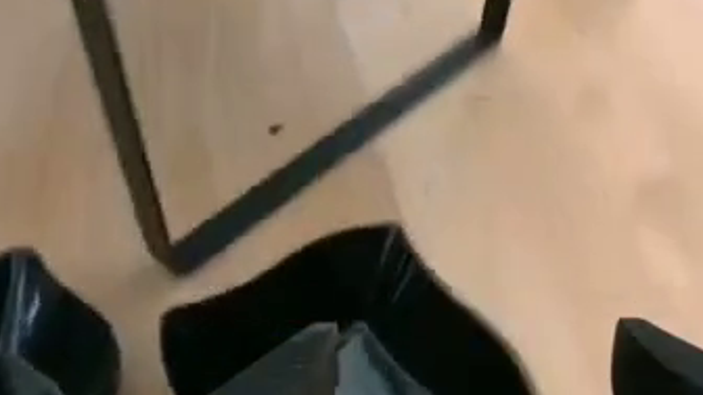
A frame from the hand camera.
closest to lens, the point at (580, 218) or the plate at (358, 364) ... plate at (358, 364)
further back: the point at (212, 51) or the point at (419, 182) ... point at (212, 51)
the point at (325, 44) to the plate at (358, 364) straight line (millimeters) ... 202
